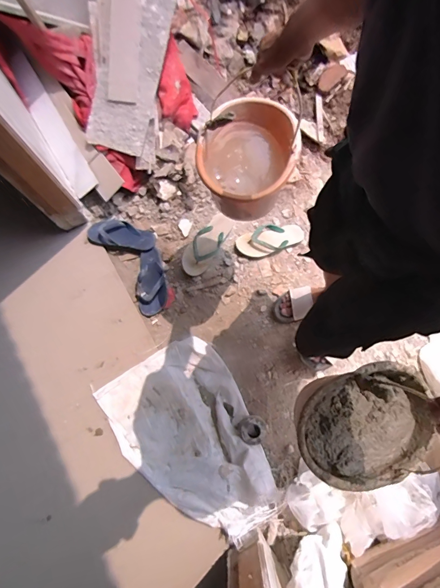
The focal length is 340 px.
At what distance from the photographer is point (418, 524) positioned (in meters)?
0.885

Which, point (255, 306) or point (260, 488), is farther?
point (255, 306)

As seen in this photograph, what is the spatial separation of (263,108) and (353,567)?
4.141ft

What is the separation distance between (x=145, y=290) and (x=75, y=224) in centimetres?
36.3

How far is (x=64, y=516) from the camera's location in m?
1.065

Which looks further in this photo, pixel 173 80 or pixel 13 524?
pixel 173 80

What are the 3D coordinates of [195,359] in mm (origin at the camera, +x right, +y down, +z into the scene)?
(-85, 227, 1182)

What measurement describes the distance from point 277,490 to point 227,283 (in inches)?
26.88

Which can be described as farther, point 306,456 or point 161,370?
point 161,370

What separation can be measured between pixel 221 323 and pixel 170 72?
3.160ft

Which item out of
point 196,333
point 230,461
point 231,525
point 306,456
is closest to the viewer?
point 306,456

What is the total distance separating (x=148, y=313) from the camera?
1220 mm

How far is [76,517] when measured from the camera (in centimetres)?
106.4

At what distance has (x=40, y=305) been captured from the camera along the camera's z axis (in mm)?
1261

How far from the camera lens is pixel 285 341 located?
1177 millimetres

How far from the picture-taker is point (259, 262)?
49.88 inches

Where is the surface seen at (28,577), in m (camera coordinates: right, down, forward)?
(-0.580, 0.856, 1.027)

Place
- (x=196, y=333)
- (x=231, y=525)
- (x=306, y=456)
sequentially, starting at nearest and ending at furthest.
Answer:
1. (x=306, y=456)
2. (x=231, y=525)
3. (x=196, y=333)

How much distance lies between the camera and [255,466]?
3.466ft

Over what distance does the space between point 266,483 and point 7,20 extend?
66.46 inches

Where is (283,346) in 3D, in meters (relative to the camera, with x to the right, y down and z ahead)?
(0.220, 0.180, 1.173)

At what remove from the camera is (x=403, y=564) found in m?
0.835

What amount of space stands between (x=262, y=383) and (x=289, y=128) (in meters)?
0.782
